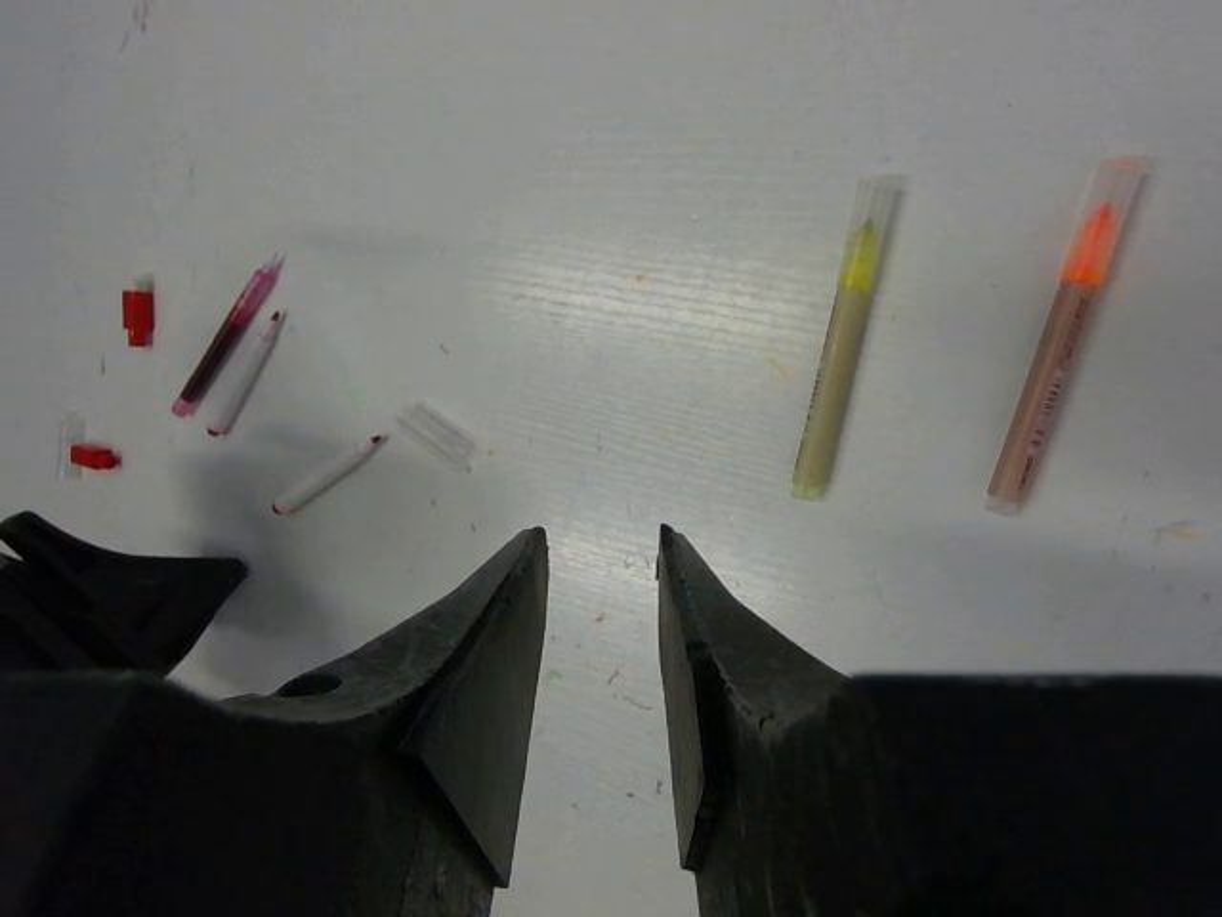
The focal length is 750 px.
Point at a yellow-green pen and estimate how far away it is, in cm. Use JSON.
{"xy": [875, 205], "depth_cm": 27.5}
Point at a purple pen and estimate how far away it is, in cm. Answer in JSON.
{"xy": [264, 277], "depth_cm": 40.7}
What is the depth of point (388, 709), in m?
0.062
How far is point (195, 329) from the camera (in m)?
0.440
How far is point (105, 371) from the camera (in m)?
0.481
